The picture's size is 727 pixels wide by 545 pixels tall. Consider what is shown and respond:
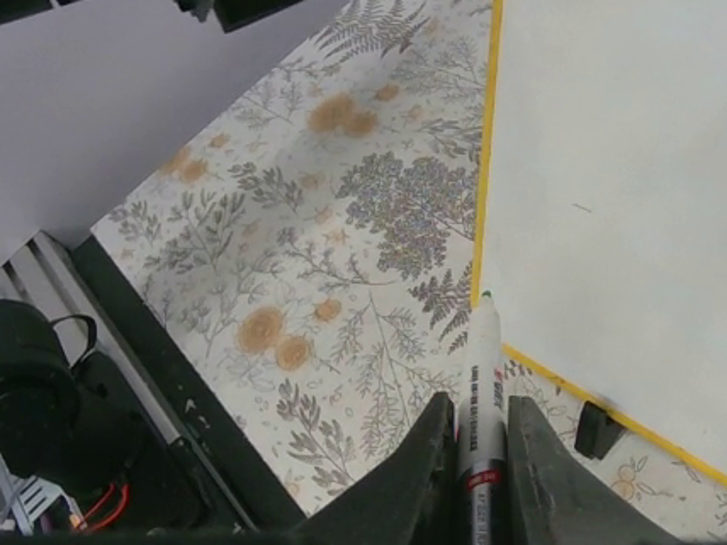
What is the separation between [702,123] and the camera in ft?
0.94

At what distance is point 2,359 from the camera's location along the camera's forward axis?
43.9cm

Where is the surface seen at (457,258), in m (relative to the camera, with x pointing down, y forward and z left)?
(-0.009, 0.514, -0.067)

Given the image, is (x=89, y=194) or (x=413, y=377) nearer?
(x=413, y=377)

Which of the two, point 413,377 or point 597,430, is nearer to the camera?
point 597,430

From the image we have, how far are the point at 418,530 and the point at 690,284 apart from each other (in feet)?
0.90

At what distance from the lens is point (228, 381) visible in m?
0.55

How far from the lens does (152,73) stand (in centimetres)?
75.5

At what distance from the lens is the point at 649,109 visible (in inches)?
12.00

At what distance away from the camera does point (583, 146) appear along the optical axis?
0.34 m

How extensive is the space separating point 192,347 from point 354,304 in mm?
136

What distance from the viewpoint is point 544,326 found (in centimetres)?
39.7

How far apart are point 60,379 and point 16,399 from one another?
1.09 inches

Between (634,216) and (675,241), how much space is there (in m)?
0.02

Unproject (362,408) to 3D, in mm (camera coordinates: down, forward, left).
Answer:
(88, 480, -1)

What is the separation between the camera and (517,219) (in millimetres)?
389

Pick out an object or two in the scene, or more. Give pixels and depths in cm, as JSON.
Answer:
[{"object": "silver marker", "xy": [483, 398], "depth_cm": 14.1}]

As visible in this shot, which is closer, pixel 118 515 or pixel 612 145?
pixel 612 145
